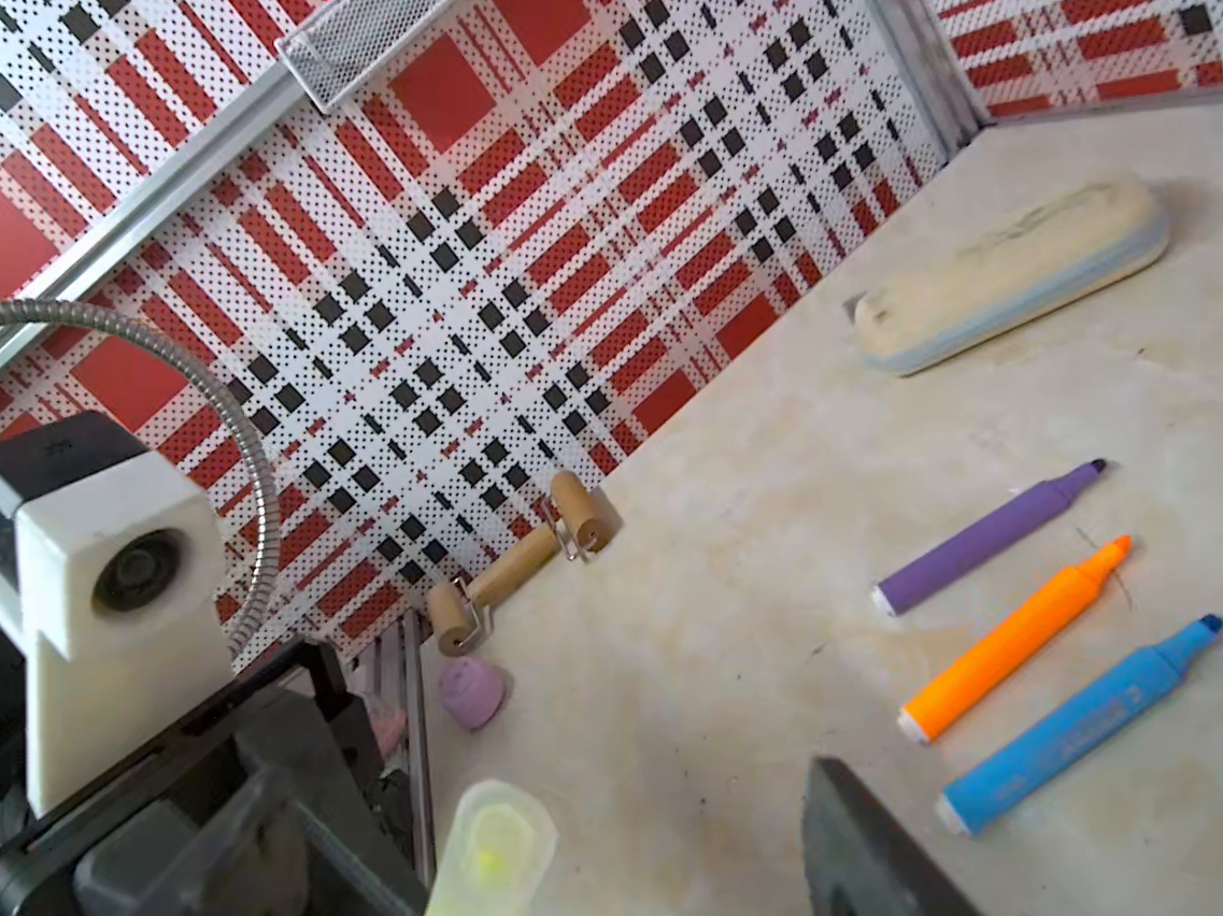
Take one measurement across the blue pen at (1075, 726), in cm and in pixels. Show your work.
Physical size ~ 12.3 cm
Opposite edges: (946, 821), (1221, 620)
Apparent size = sqrt((1221 - 946)**2 + (821 - 620)**2) = 341 px
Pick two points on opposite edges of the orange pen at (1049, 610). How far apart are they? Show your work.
Physical size ~ 12.4 cm
Opposite edges: (905, 735), (1131, 540)
Apparent size = sqrt((1131 - 905)**2 + (735 - 540)**2) = 298 px
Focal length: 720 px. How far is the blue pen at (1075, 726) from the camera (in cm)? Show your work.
Distance = focal length * physical size / apparent size = 720 * 12.3 / 341 = 26.0 cm
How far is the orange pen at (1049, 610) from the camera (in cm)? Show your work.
Distance = focal length * physical size / apparent size = 720 * 12.4 / 298 = 30.0 cm
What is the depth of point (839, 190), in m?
0.753
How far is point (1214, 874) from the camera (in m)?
0.225
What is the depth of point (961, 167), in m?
0.666
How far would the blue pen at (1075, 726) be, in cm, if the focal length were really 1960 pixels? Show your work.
Distance = focal length * physical size / apparent size = 1960 * 12.3 / 341 = 70.7 cm
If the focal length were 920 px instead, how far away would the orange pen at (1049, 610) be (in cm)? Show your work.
Distance = focal length * physical size / apparent size = 920 * 12.4 / 298 = 38.3 cm
